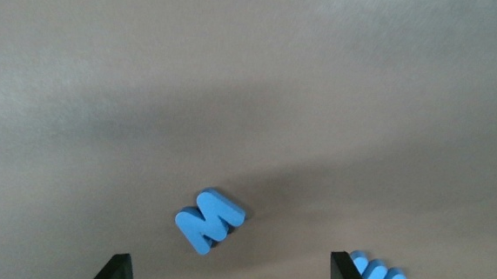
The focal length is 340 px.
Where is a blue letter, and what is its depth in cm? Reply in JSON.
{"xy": [210, 219], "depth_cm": 20.9}
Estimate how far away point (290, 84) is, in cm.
19.5
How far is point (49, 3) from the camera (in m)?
0.188
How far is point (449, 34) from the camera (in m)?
0.185
